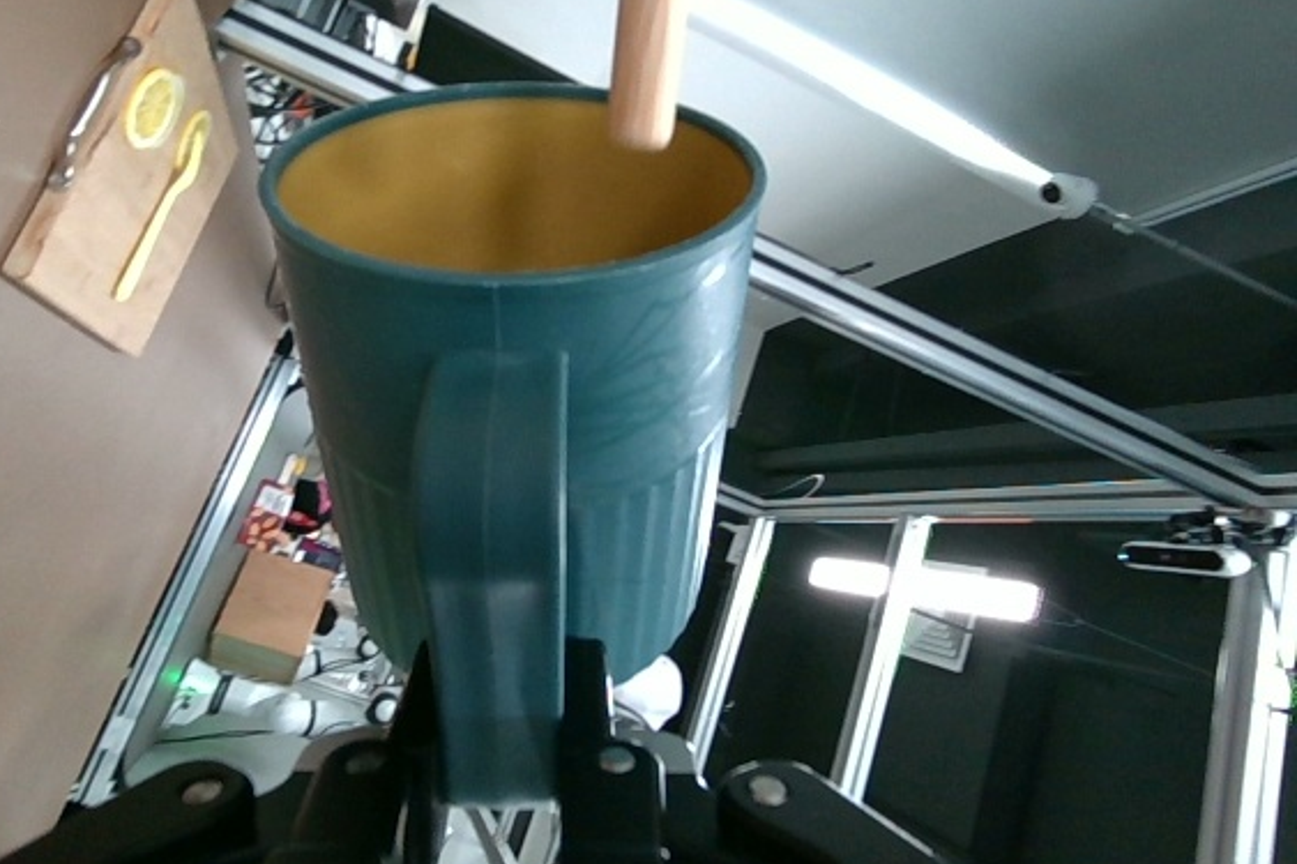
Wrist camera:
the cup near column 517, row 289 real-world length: 11.3 centimetres
